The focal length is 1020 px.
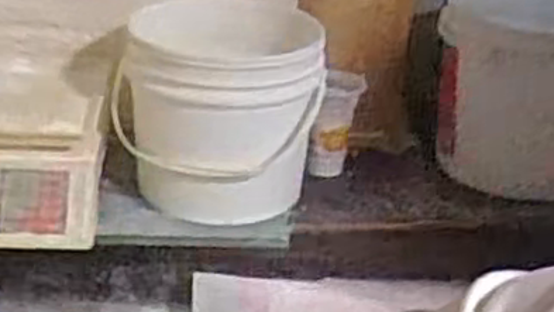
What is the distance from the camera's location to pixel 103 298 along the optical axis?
1295mm

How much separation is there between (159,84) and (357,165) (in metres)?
0.321

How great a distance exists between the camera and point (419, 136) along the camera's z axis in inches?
53.37

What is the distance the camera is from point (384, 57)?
1.356 metres

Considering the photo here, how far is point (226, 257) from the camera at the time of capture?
126.9 centimetres

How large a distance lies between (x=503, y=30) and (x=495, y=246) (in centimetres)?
29.5

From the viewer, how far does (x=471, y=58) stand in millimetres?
1390

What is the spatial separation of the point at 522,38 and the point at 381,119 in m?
0.231

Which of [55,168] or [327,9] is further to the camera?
[327,9]

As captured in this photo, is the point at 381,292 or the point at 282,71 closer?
the point at 282,71

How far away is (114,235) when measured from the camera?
122.2 centimetres

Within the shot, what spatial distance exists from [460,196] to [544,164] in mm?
124

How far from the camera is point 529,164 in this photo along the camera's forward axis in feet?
4.495

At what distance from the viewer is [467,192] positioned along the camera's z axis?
1356 millimetres

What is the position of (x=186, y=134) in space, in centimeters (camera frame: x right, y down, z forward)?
(-10.4, -2.4, 116.9)

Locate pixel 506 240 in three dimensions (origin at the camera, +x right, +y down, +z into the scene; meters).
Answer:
(0.300, 0.110, 1.359)

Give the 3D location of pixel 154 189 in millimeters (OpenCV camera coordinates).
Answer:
(-147, 40, 1213)

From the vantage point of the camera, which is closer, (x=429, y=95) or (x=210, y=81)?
(x=210, y=81)

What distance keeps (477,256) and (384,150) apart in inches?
7.22

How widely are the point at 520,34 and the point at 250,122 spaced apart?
452 millimetres

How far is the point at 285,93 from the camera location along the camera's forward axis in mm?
1160
